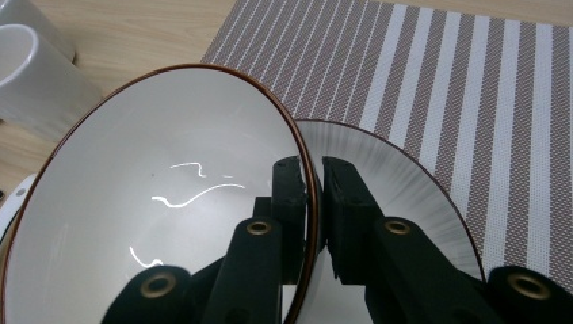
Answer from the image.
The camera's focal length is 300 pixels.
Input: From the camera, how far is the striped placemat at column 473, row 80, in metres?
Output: Approximately 0.221 m.
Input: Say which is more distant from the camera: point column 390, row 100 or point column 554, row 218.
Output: Point column 390, row 100.
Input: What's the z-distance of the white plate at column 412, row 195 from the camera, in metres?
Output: Approximately 0.170 m.
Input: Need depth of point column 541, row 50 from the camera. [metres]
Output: Approximately 0.225 m.
